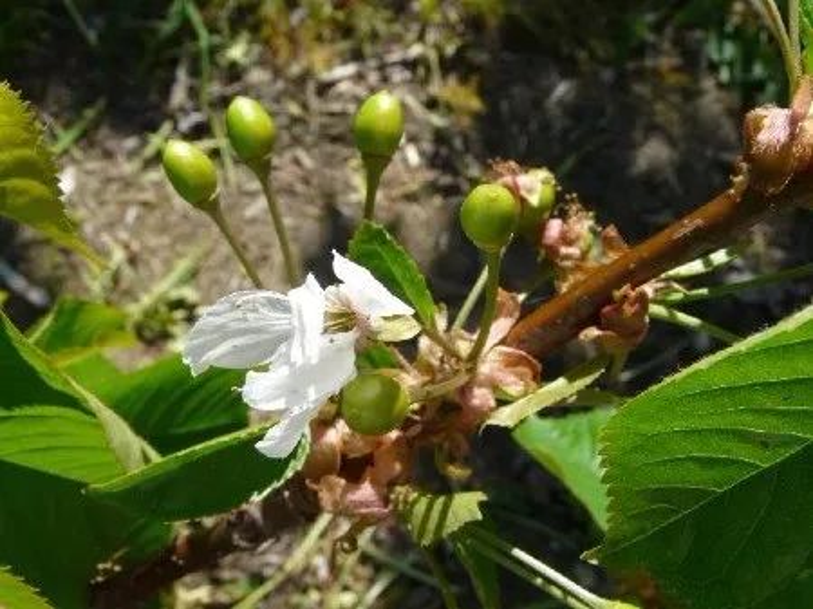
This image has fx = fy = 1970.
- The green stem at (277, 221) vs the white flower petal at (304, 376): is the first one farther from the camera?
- Yes
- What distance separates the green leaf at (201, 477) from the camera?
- 27.7 cm
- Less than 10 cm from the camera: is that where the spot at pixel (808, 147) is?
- No
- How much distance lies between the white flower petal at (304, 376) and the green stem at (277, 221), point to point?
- 4.7 cm
